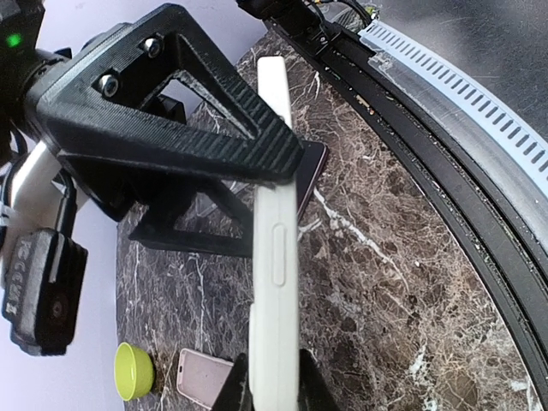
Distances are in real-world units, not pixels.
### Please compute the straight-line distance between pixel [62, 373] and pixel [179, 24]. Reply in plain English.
Straight line: 728 millimeters.

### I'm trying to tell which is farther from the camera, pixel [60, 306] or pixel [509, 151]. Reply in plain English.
Probably pixel [509, 151].

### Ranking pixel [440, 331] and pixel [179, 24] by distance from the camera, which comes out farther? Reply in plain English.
Pixel [440, 331] is further away.

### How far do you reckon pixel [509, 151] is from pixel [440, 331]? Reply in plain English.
I'd say 171 millimeters.

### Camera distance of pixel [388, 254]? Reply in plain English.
261 millimeters from the camera.

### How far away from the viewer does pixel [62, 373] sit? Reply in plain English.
I'd estimate 475 millimeters.

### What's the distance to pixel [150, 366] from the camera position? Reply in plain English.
Its depth is about 439 millimeters.

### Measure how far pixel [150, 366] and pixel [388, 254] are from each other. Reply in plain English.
~438 millimeters

